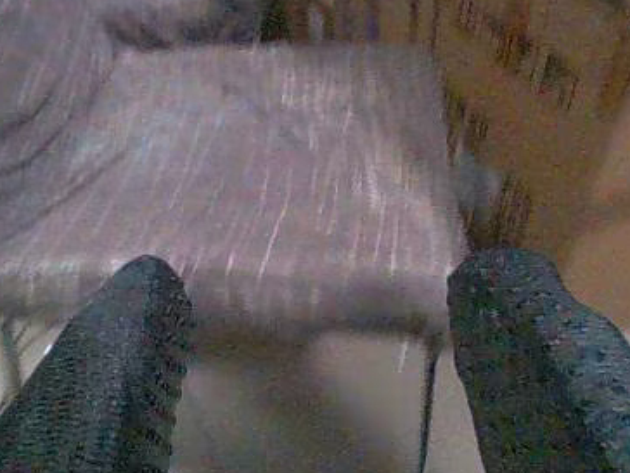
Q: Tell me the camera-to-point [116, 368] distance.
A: 0.07 m
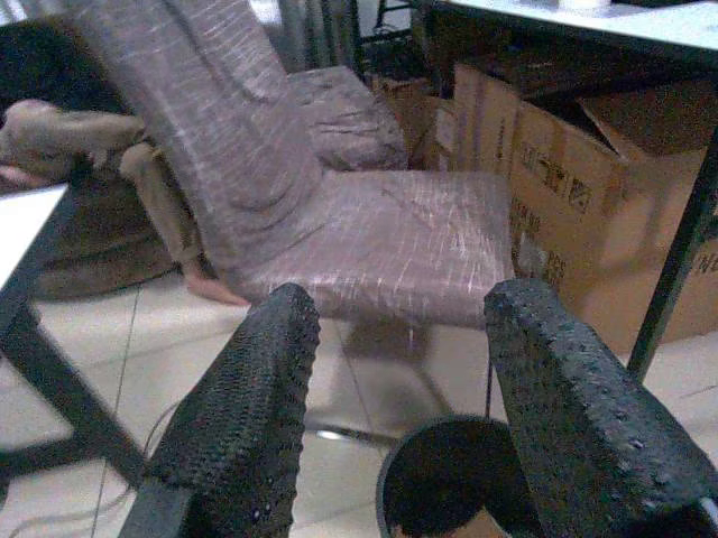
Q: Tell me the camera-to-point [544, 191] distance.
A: 0.90 m
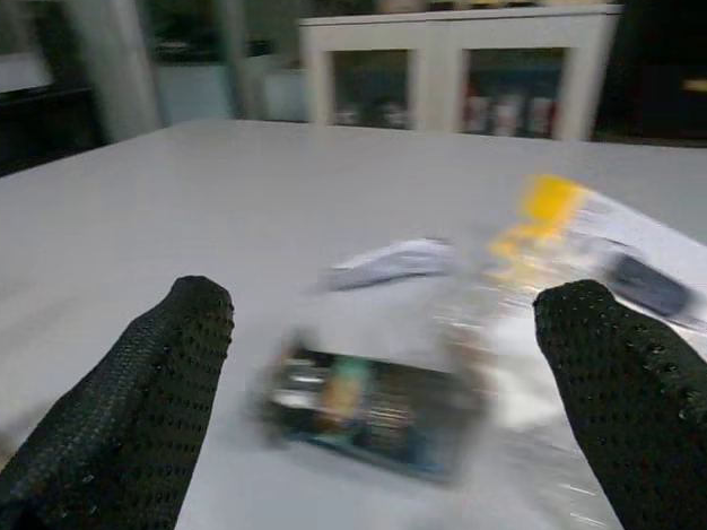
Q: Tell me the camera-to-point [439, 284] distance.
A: 0.34 m
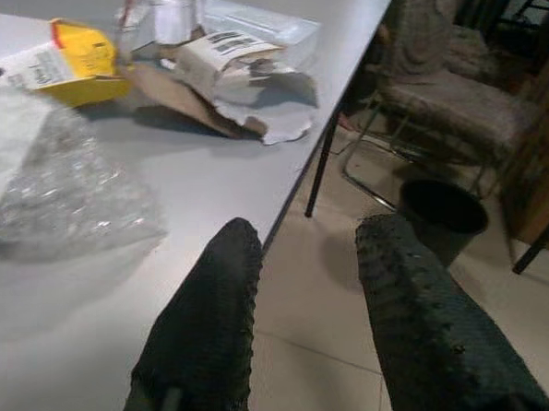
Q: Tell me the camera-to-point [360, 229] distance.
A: 0.10 m
